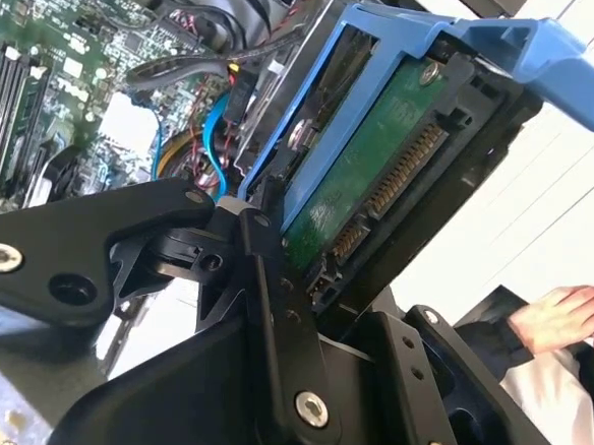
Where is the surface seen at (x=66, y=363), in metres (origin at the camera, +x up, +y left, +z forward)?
(-0.023, 0.038, 0.064)

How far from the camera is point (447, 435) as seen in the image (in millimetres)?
76

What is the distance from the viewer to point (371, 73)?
122mm

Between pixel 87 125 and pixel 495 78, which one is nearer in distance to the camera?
pixel 495 78

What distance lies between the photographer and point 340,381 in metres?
0.085

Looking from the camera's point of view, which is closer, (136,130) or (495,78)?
(495,78)

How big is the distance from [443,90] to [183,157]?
0.870 feet

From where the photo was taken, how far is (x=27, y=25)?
12.55 inches

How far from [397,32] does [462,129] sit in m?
0.046

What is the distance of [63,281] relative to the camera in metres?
0.067

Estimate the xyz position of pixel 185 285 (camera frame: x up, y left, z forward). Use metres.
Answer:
(-0.043, 0.076, 0.271)

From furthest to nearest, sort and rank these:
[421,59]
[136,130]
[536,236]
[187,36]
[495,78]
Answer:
[536,236]
[136,130]
[187,36]
[421,59]
[495,78]

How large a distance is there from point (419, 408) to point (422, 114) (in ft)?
0.209

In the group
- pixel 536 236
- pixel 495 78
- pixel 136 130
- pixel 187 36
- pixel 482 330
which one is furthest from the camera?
pixel 482 330

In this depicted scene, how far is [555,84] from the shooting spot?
0.248 feet

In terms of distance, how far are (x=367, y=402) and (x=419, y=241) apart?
40mm

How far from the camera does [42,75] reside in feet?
1.073

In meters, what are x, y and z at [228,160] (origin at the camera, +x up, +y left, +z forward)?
(0.045, 0.049, 0.288)

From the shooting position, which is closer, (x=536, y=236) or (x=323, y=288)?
(x=323, y=288)

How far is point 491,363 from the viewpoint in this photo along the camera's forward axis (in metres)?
0.667

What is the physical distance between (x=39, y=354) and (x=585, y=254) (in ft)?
2.240

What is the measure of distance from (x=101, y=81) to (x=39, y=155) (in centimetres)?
9.8

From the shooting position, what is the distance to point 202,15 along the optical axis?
0.315 m
